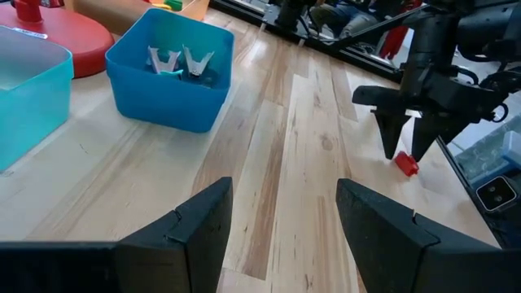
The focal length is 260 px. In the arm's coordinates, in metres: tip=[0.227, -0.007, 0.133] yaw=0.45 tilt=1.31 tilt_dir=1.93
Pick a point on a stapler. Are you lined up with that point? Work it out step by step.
Stapler: at (407, 165)
Spot straight below the gripper: below the picture
Gap right in the picture ≈ 0.262 m
Gap up in the picture ≈ 0.237 m
Picture right, in the arm's axes = (cos(yaw), sin(yaw)) = (cos(0.45), sin(0.45)) = (0.900, 0.435)
Picture up, in the arm's axes = (-sin(yaw), cos(yaw)) = (-0.435, 0.900)
Move = gap right · picture right + gap up · picture up = 0.262 · (0.900, 0.435) + 0.237 · (-0.435, 0.900) = (0.133, 0.327) m
Target = tip + move = (0.227, -0.007) + (0.133, 0.327) = (0.360, 0.320) m
Distance to move = √(0.133² + 0.327²) = 0.353 m
Lined up (within 0.02 m)? 0.353 ≥ 0.02, so no
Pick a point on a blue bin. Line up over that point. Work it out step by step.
Blue bin: at (176, 106)
Spot straight below the gripper: below the picture
Gap right in the picture ≈ -0.081 m
Gap up in the picture ≈ 0.179 m
Picture right, in the arm's axes = (cos(yaw), sin(yaw)) = (cos(0.45), sin(0.45)) = (0.900, 0.435)
Picture up, in the arm's axes = (-sin(yaw), cos(yaw)) = (-0.435, 0.900)
Move = gap right · picture right + gap up · picture up = -0.081 · (0.900, 0.435) + 0.179 · (-0.435, 0.900) = (-0.151, 0.126) m
Target = tip + move = (0.227, -0.007) + (-0.151, 0.126) = (0.076, 0.119) m
Distance to move = √((-0.151)² + 0.126²) = 0.197 m
Lined up before the move (within 0.02 m)? 0.197 ≥ 0.02, so no
